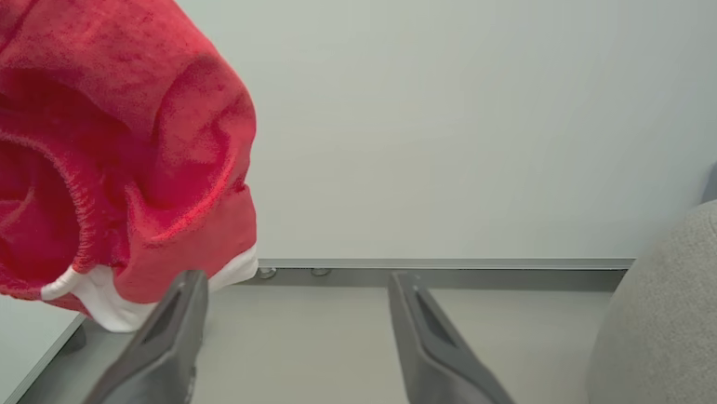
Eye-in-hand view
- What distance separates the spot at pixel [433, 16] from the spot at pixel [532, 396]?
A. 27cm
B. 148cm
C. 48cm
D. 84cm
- C.
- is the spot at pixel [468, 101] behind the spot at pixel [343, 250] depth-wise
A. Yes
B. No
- B.
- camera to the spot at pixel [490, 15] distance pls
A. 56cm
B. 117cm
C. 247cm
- A.
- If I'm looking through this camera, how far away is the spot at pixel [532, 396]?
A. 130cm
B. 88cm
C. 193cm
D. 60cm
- D.
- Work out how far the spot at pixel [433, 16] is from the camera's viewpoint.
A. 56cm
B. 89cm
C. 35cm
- A.
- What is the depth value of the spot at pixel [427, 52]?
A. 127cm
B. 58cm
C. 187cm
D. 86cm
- B.
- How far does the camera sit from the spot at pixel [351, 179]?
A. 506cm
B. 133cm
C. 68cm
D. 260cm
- C.
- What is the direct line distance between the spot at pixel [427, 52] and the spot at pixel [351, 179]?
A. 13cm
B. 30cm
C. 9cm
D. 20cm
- D.
